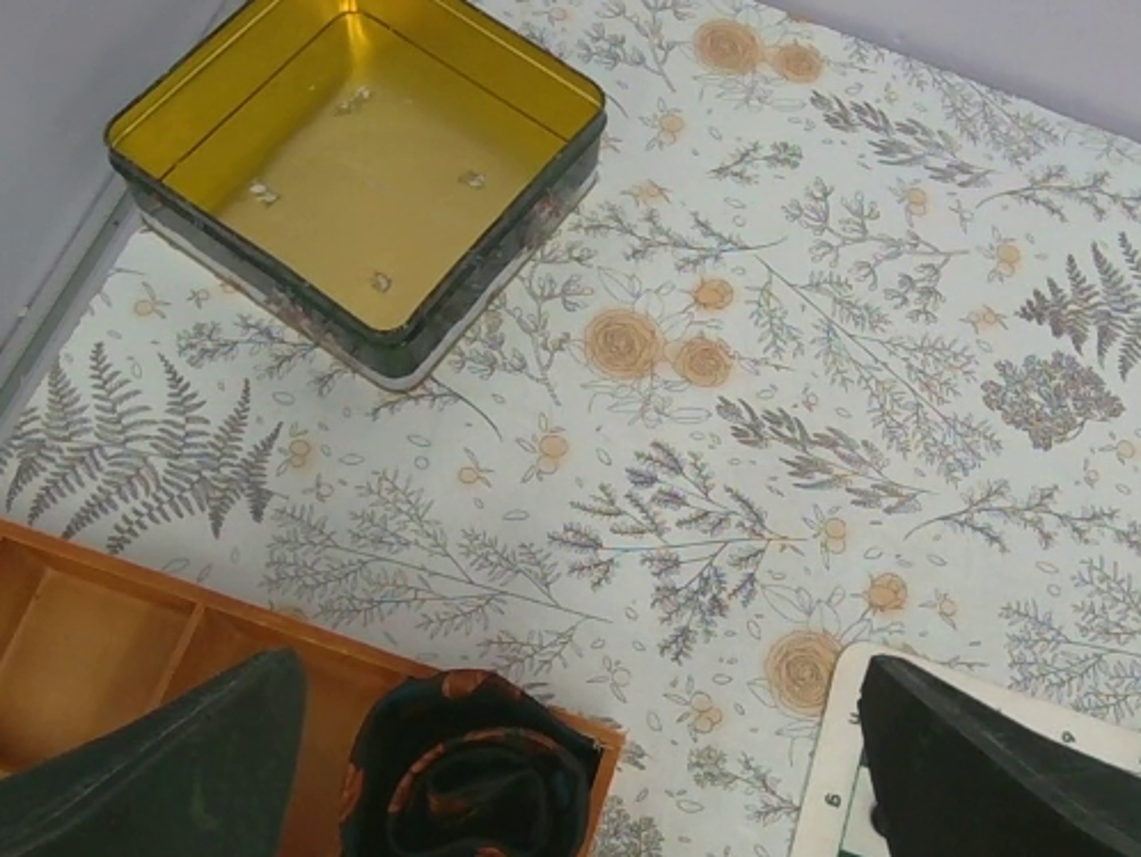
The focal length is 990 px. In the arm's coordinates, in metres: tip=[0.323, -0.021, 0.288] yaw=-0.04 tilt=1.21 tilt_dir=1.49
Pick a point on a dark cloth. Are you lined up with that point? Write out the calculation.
Dark cloth: at (463, 803)
Going straight down, the gripper lands at: (531, 803)
Error right in the image ~ -0.025 m
Error up in the image ~ -0.001 m
Image right, in the arm's axes = (cos(yaw), sin(yaw)) = (cos(-0.04), sin(-0.04)) = (0.999, -0.040)
Image up, in the arm's axes = (-sin(yaw), cos(yaw)) = (0.040, 0.999)
Move = error right * image right + error up * image up = -0.025 * (0.999, -0.040) + (-0.001) * (0.040, 0.999) = (-0.025, 0.000) m
Goal = tip + move = (0.323, -0.021) + (-0.025, 0.000) = (0.298, -0.021) m
Length of the move = sqrt((-0.025)**2 + 0.000**2) = 0.025 m
Lined up (within 0.02 m)? 0.025 >= 0.02, so no
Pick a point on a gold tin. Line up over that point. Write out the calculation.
Gold tin: at (356, 152)
Going straight down, the gripper lands at: (531, 803)
Error right in the image ~ -0.097 m
Error up in the image ~ 0.326 m
Image right, in the arm's axes = (cos(yaw), sin(yaw)) = (cos(-0.04), sin(-0.04)) = (0.999, -0.040)
Image up, in the arm's axes = (-sin(yaw), cos(yaw)) = (0.040, 0.999)
Move = error right * image right + error up * image up = -0.097 * (0.999, -0.040) + 0.326 * (0.040, 0.999) = (-0.084, 0.330) m
Goal = tip + move = (0.323, -0.021) + (-0.084, 0.330) = (0.239, 0.309) m
Length of the move = sqrt((-0.084)**2 + 0.330**2) = 0.341 m
Already lined up (within 0.02 m)? 0.341 >= 0.02, so no
